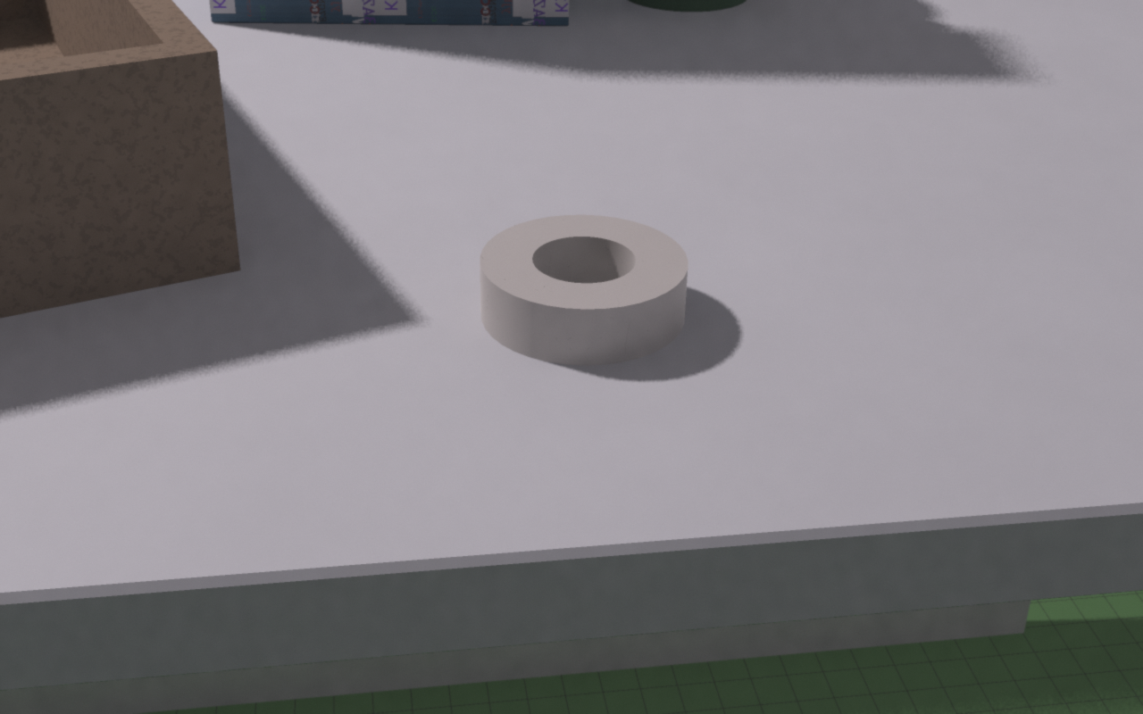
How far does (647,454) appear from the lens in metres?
0.40

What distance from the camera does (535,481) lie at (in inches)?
15.45

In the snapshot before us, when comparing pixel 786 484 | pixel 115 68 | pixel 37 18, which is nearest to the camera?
pixel 786 484

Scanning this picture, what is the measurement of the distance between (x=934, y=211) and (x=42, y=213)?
305 mm

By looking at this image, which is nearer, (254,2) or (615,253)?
(615,253)

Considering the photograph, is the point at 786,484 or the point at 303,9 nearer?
the point at 786,484

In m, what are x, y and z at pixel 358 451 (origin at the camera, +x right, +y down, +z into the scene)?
(-0.057, 0.025, 0.403)

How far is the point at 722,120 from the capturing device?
61.5 cm

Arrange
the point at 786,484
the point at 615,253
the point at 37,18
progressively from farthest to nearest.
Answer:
the point at 37,18 → the point at 615,253 → the point at 786,484

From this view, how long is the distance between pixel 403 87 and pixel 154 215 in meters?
0.19

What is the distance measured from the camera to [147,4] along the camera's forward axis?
0.49m

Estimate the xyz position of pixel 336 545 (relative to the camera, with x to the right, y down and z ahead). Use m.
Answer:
(-0.058, 0.046, 0.368)

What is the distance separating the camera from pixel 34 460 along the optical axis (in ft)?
1.30

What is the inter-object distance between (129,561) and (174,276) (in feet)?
0.47

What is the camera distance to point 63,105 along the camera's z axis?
44.1 cm

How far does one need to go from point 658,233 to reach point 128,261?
16.8 cm

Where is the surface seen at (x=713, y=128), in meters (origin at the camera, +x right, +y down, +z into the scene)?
(0.057, -0.093, 0.607)

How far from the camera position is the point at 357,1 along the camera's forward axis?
70.6cm

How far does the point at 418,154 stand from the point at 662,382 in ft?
0.61

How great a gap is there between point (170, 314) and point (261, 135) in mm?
147

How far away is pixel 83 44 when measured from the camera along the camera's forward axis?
0.60 meters

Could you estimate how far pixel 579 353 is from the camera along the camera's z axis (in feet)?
1.45
